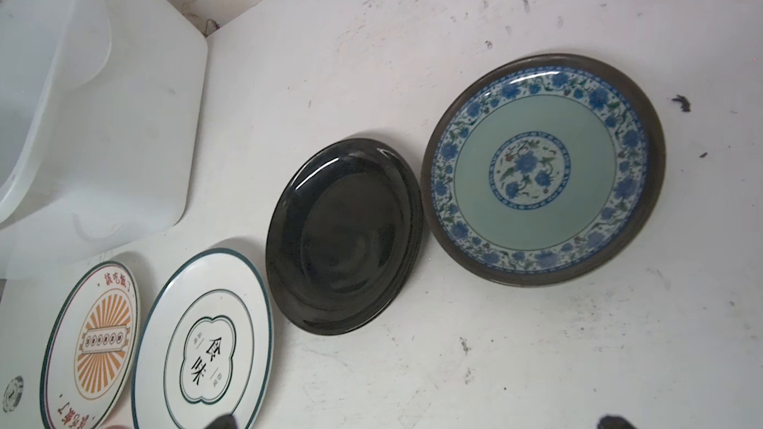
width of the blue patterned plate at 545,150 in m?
0.149 m

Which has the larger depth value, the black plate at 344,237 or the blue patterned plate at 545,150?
The black plate

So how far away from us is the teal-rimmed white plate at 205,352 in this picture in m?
0.336 m

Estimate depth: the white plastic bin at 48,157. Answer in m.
0.293 m

